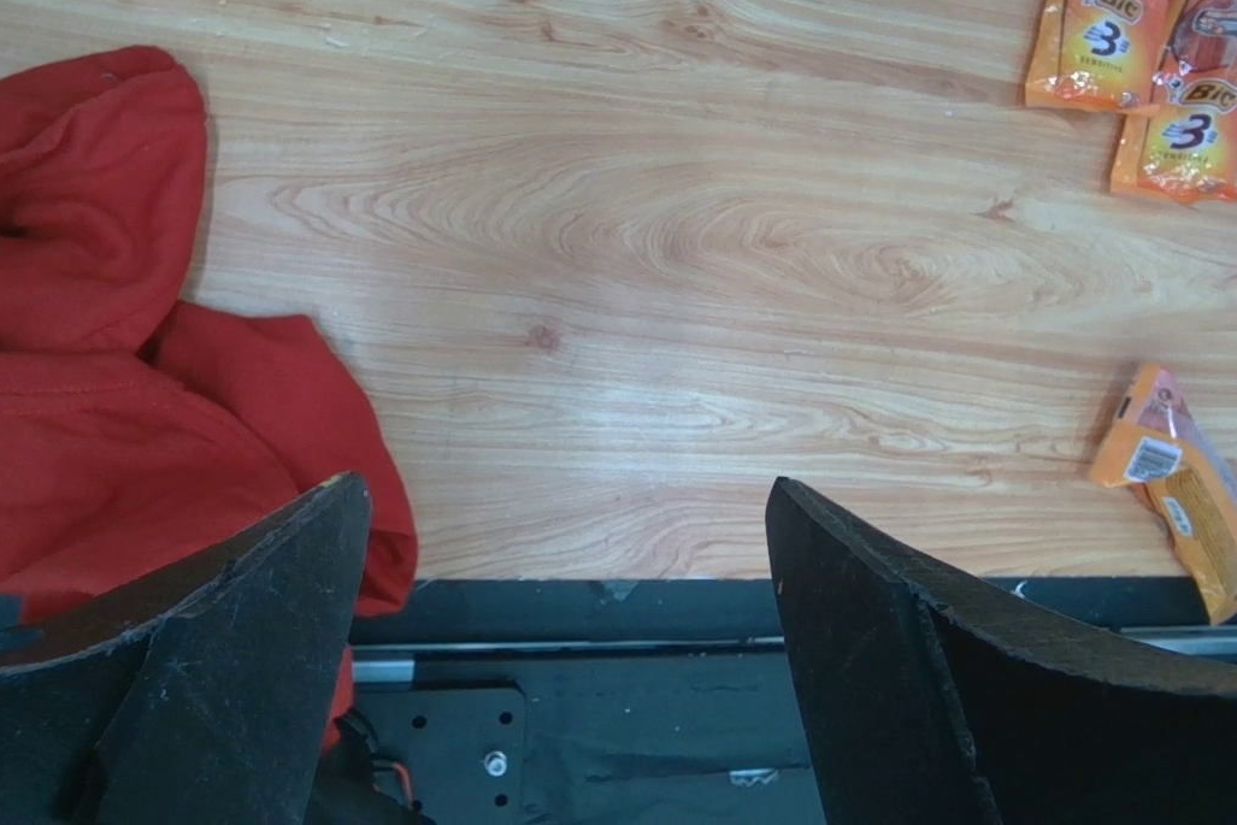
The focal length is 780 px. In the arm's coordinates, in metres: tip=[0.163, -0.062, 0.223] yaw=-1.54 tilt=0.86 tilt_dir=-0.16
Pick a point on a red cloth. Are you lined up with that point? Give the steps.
Red cloth: at (115, 417)
Where the gripper would land if lowered vertically: (469, 421)
Offset right in the image ≈ -0.135 m
Offset up in the image ≈ 0.005 m
Image right, in the arm's axes = (cos(yaw), sin(yaw)) = (cos(-1.54), sin(-1.54)) = (0.031, -1.000)
Image up, in the arm's axes = (-sin(yaw), cos(yaw)) = (1.000, 0.031)
Move = offset right × image right + offset up × image up = -0.135 × (0.031, -1.000) + 0.005 × (1.000, 0.031) = (0.001, 0.135) m
Goal = tip + move = (0.163, -0.062) + (0.001, 0.135) = (0.164, 0.073) m
Length of the move = √(0.001² + 0.135²) = 0.135 m
Lined up (within 0.02 m)? 0.135 ≥ 0.02, so no
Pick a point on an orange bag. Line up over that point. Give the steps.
Orange bag: at (1106, 1)
Where the gripper would land if lowered vertically: (469, 421)
Offset right in the image ≈ 0.331 m
Offset up in the image ≈ 0.223 m
Image right, in the arm's axes = (cos(yaw), sin(yaw)) = (cos(-1.54), sin(-1.54)) = (0.031, -1.000)
Image up, in the arm's axes = (-sin(yaw), cos(yaw)) = (1.000, 0.031)
Move = offset right × image right + offset up × image up = 0.331 × (0.031, -1.000) + 0.223 × (1.000, 0.031) = (0.233, -0.324) m
Goal = tip + move = (0.163, -0.062) + (0.233, -0.324) = (0.396, -0.386) m
Length of the move = √(0.233² + (-0.324)²) = 0.399 m
Already lined up (within 0.02 m)? 0.399 ≥ 0.02, so no
